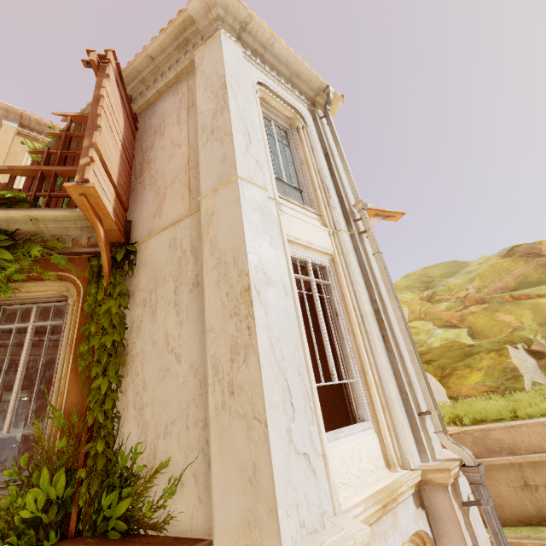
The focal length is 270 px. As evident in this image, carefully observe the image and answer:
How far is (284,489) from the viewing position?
2285mm

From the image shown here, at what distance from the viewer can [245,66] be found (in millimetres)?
5684

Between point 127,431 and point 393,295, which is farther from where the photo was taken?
point 393,295

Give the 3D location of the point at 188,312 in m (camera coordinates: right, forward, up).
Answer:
(-1.12, 3.61, -0.52)

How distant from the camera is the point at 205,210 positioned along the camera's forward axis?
12.6 feet

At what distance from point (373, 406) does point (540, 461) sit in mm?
4118

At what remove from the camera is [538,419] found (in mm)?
5465

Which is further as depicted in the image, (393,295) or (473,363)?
(473,363)

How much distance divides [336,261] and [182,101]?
14.9 feet

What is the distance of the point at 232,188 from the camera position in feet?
12.1

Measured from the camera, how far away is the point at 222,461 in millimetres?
2547

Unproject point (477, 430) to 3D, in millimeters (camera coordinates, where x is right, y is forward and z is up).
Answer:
(4233, 5656, -3261)

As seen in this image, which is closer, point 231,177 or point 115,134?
point 231,177

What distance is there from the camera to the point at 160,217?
15.4 ft

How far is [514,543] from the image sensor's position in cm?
455

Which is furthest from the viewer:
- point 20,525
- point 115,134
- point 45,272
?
point 115,134

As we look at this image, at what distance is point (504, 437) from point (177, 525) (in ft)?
20.7

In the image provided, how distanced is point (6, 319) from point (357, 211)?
29.0ft

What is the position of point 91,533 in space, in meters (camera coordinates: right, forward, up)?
(-2.05, 3.09, -2.95)

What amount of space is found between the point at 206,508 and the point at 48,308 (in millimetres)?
6285

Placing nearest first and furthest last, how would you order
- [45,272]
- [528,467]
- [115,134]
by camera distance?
[45,272] < [115,134] < [528,467]

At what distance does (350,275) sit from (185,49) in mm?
5900

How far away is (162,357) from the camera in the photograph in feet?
11.8
